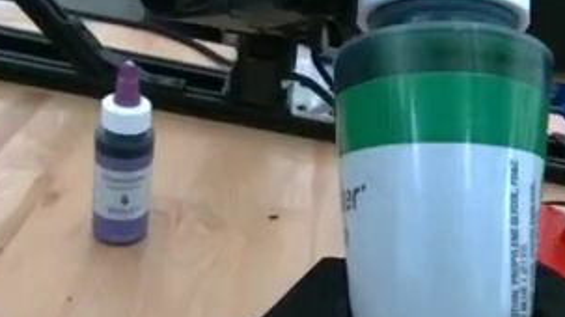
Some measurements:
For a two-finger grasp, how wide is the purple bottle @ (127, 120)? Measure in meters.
0.031 meters
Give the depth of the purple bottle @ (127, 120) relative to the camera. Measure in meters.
0.342 meters
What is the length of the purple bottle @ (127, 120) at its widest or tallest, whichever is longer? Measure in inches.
4.5 inches
